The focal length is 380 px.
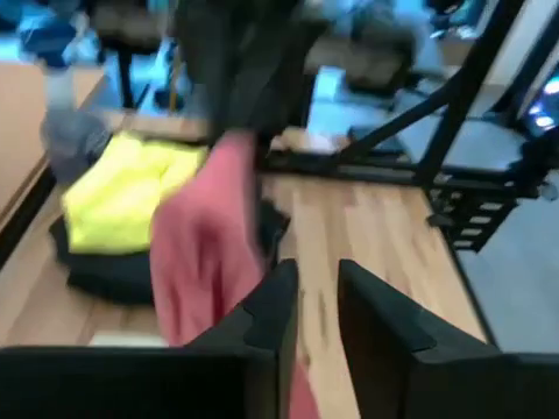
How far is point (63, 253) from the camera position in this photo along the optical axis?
0.493 m

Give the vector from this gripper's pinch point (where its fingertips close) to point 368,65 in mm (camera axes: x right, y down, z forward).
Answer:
(40, -103, 109)

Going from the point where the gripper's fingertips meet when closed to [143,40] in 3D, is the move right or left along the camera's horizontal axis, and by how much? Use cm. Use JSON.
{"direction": "left", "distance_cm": 9.3}

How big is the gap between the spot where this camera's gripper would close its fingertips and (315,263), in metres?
0.526

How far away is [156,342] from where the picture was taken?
19.48 inches

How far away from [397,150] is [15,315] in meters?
0.774

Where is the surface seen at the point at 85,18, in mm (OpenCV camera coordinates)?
(-109, -108, 212)

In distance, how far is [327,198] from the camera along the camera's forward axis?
0.754 meters

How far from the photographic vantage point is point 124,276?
477 millimetres

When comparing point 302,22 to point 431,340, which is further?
point 302,22

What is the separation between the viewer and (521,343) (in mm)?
1394

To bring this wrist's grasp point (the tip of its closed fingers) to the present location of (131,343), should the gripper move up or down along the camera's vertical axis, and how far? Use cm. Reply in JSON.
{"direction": "down", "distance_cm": 15.3}

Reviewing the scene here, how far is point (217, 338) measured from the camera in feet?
0.204

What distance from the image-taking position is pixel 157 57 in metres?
0.241

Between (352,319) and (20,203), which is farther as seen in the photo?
(20,203)

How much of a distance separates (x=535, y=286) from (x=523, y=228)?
0.389 meters

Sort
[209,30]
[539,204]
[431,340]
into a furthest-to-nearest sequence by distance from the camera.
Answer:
1. [539,204]
2. [209,30]
3. [431,340]

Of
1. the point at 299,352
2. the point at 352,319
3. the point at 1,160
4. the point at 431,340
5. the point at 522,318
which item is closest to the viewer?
the point at 431,340

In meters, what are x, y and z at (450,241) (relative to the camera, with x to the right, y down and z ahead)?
(0.322, 0.060, 0.704)

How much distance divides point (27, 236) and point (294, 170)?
0.488 m

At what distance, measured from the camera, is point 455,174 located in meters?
0.830

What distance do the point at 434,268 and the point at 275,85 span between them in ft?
1.833

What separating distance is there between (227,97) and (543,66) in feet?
10.354

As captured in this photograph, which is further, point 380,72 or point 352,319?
point 380,72

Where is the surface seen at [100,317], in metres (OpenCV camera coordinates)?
(-0.243, 0.147, 0.511)

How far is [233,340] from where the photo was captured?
61mm

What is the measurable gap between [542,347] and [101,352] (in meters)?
1.765
